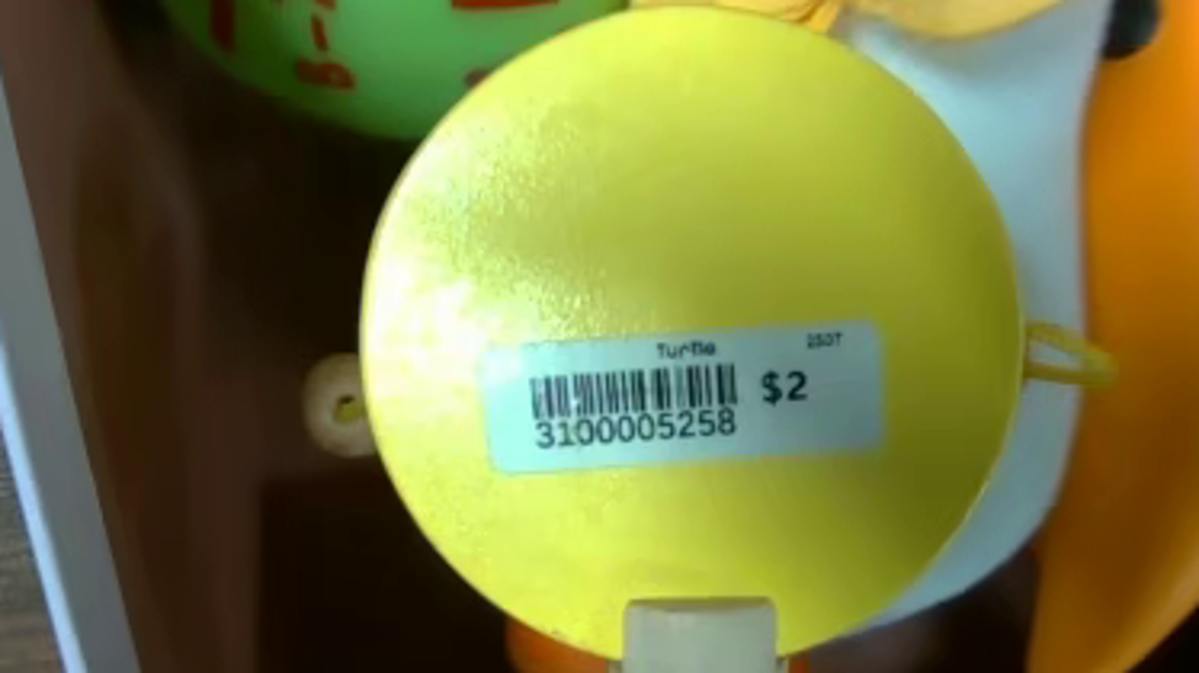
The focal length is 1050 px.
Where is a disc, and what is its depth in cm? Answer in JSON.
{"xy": [690, 322], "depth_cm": 7.7}
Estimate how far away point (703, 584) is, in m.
0.081
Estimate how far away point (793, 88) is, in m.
0.075
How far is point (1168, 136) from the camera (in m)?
0.142
